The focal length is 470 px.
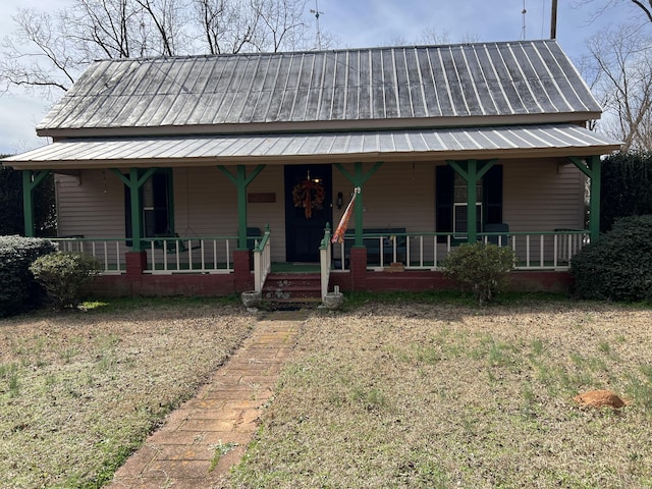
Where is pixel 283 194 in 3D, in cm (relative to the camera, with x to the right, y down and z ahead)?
(-104, -124, 1161)

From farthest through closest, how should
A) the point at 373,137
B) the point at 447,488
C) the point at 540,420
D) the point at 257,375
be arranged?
the point at 373,137 > the point at 257,375 > the point at 540,420 > the point at 447,488

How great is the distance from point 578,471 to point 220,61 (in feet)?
45.1

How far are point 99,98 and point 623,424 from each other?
13.5 metres

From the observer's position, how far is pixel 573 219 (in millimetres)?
11047

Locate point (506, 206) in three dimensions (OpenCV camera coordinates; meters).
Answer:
(4.29, -0.91, 11.19)

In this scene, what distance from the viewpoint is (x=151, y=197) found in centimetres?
1175

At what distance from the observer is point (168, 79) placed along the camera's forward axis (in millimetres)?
13391

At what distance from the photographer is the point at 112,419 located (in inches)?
167

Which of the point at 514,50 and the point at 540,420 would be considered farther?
the point at 514,50

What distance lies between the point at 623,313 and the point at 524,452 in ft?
17.5

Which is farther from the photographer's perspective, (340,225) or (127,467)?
(340,225)

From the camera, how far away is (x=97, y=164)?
9.55 metres

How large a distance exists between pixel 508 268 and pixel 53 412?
7.22m

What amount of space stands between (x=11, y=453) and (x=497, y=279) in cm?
747

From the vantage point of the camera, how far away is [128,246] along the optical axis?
461 inches

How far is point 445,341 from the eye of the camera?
638 cm

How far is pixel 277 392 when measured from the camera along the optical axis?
478 centimetres

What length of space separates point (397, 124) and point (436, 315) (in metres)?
5.18

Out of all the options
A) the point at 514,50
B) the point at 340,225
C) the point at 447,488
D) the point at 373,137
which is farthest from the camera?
the point at 514,50

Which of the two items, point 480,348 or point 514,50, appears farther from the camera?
point 514,50

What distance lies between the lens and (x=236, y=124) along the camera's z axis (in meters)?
11.5

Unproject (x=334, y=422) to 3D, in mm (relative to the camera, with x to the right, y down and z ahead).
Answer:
(74, 1526, 4051)
